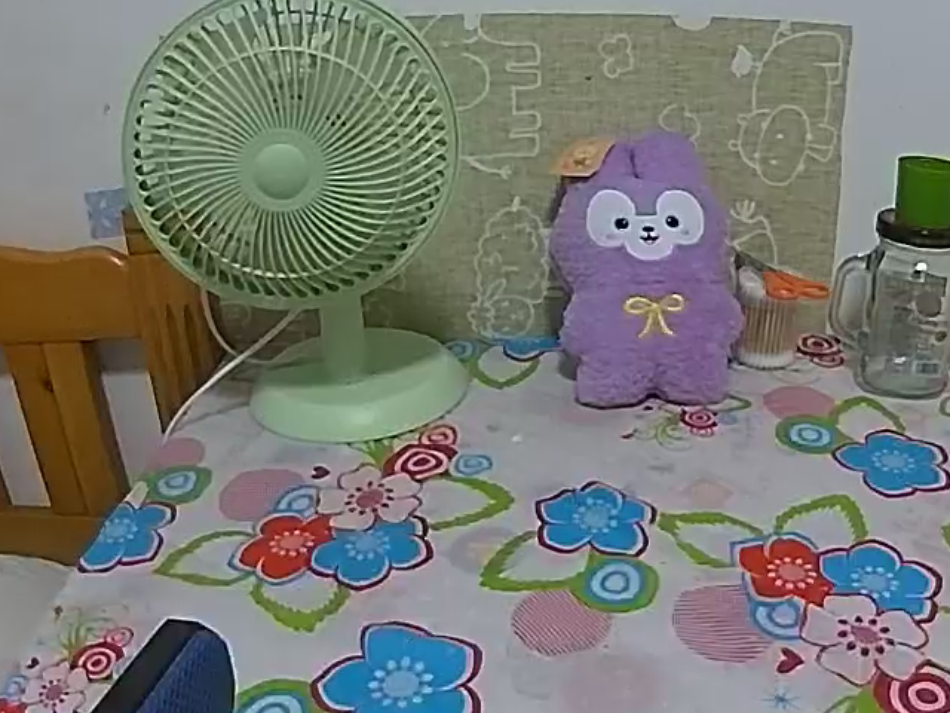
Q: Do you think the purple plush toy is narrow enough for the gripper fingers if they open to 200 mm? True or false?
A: True
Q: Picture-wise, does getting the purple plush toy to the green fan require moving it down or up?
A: Up
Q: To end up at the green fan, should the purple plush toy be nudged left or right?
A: Left
